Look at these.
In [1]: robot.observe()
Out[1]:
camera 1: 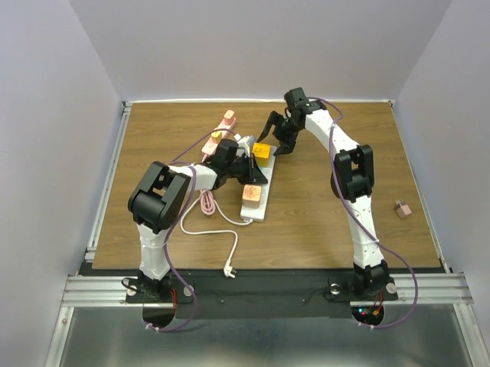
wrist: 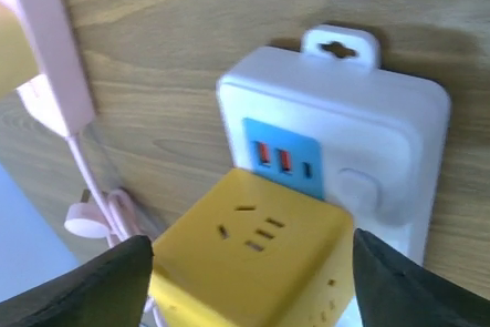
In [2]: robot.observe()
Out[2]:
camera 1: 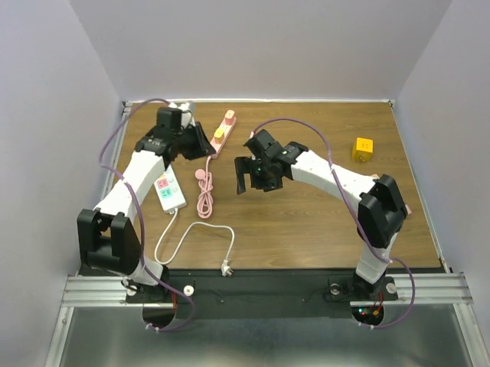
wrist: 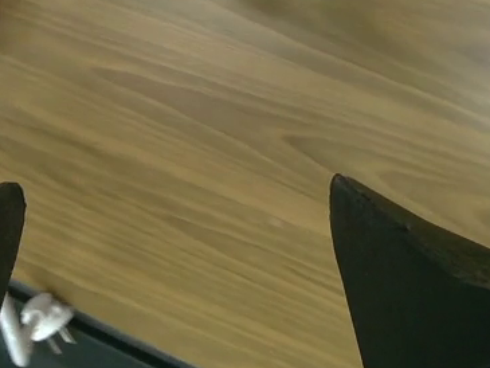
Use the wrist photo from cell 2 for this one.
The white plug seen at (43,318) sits 13.5 inches from the camera.
